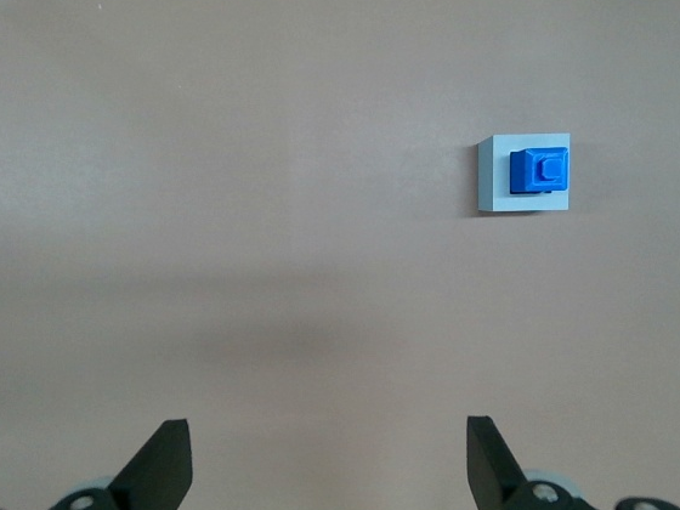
**Find the distance between point (197,182) and the camera. Give it in centimetres. Digits only.**
65.0

**Point (85,58): less than 40 centimeters from camera?**
no

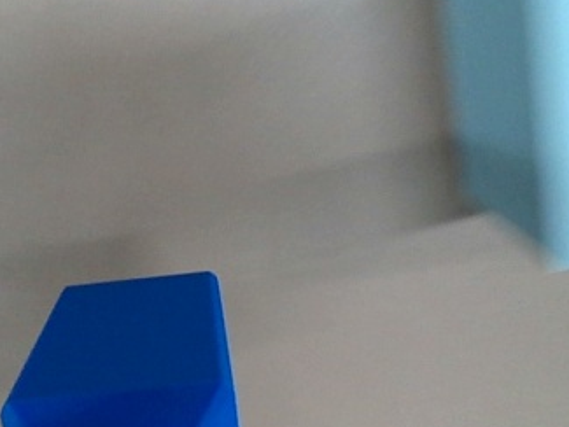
**Find the distance between point (452,0) and the camera. Give it in centimetres. Digits only.**
24.6

**Point (216,359): less than 30 centimeters from camera?**
yes

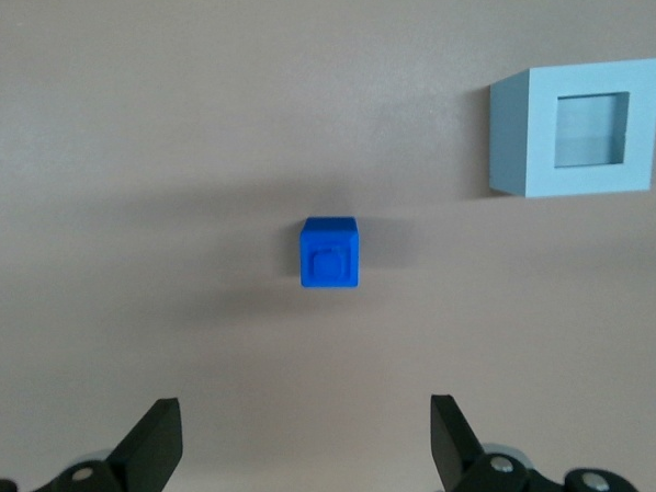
**Find the distance between point (295,425) and the camera. Give it in centimetres. Digits only.**
43.7

**Point (492,182): less than 80 centimeters from camera?**
yes

